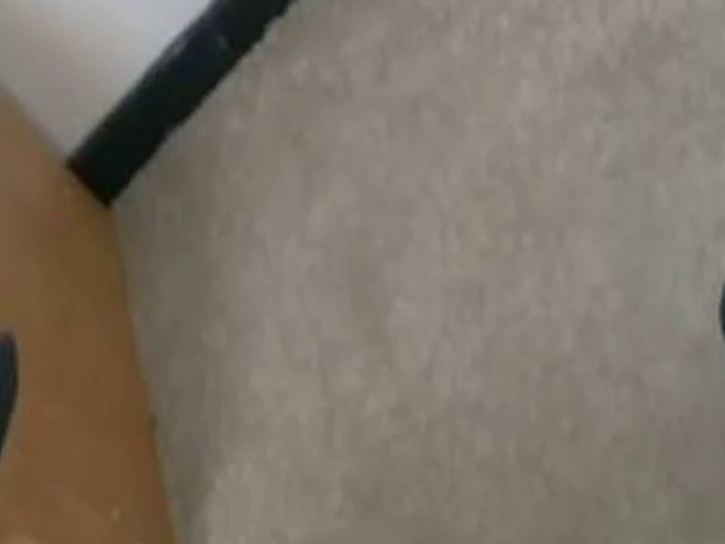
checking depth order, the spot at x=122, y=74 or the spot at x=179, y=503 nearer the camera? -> spot at x=179, y=503
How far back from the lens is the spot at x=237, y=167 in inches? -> 28.0
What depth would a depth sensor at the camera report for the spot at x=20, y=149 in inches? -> 26.6
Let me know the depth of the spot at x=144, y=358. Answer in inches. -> 26.9
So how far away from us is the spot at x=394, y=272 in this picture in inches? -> 23.4
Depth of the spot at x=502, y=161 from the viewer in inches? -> 22.9
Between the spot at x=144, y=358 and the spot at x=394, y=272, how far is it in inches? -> 8.7
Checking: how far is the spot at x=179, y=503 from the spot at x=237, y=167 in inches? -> 8.5
